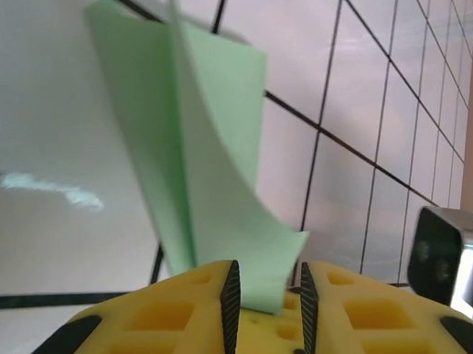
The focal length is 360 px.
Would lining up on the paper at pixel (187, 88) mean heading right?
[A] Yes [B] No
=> [B] No
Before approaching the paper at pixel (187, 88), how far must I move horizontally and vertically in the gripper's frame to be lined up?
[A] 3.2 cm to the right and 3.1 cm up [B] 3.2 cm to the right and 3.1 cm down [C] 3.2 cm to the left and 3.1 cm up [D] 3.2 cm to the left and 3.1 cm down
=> [C] 3.2 cm to the left and 3.1 cm up
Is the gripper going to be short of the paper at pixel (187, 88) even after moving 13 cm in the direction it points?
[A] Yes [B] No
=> [B] No
